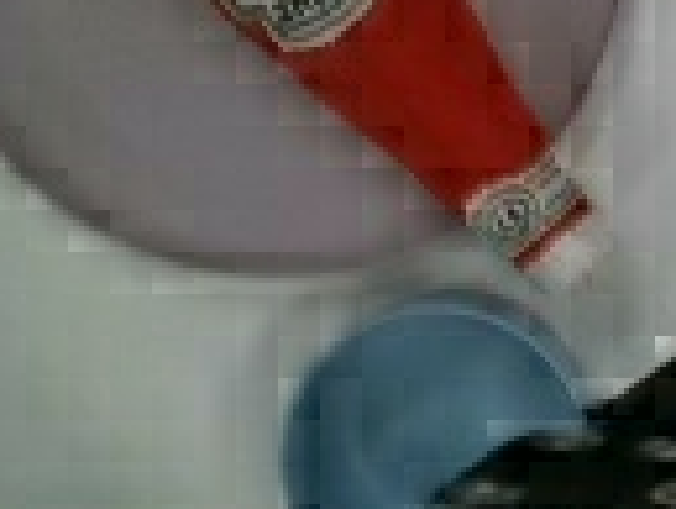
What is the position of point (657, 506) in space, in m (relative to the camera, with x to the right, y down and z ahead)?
(0.024, 0.019, 0.123)

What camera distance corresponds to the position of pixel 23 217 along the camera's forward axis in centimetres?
60.3

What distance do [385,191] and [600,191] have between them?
76 millimetres

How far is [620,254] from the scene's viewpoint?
572mm

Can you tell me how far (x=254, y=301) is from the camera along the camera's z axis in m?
0.593

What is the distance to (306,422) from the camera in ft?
1.895

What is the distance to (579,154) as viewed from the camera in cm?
57.1

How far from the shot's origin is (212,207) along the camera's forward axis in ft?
1.911

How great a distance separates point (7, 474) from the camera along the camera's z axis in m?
0.610

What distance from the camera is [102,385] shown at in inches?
23.76

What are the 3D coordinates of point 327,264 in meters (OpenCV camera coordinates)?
(-0.004, 0.004, 0.585)

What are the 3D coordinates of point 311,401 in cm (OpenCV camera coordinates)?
(-0.8, 5.0, 57.8)

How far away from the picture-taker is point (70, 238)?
23.66 inches
